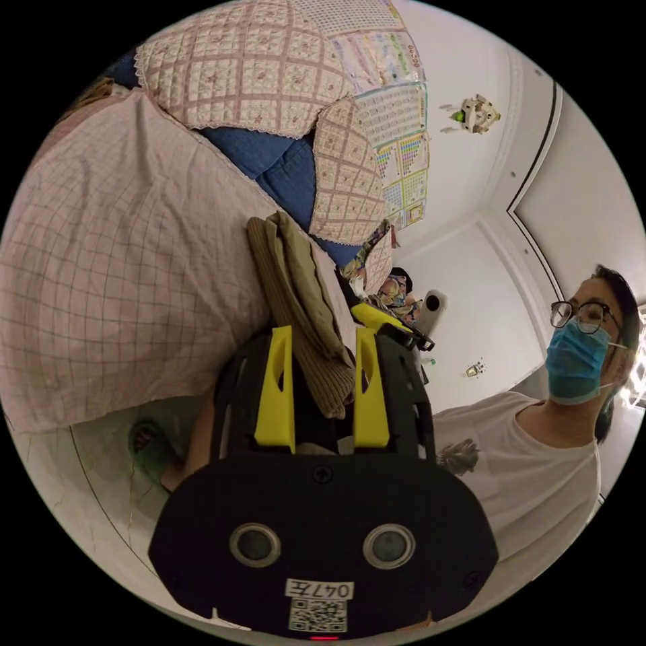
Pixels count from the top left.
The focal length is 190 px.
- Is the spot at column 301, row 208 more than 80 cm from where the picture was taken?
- yep
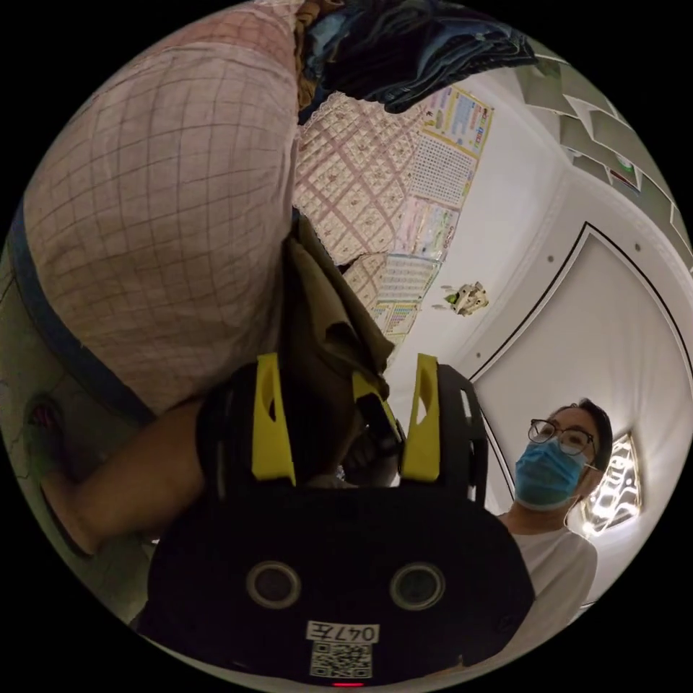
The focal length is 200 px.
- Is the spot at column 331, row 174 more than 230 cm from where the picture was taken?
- nope
